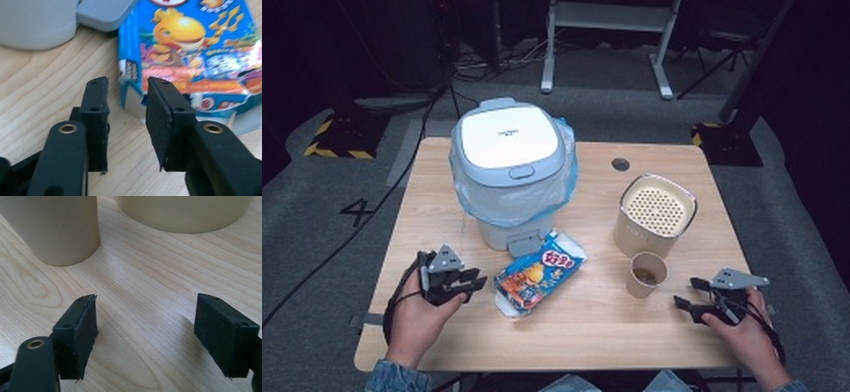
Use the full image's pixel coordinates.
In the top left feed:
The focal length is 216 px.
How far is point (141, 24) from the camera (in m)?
0.185
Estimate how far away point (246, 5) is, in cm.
17.6
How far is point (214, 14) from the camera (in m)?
0.184
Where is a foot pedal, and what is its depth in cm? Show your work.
Pixel: (111, 7)
Opposite edges: (77, 6), (133, 6)
Apparent size = 133 − 77 = 56 px
Physical size ≈ 4.7 cm
Depth = focal length × physical size / apparent size = 216 × 4.7 / 56 = 18.1 cm
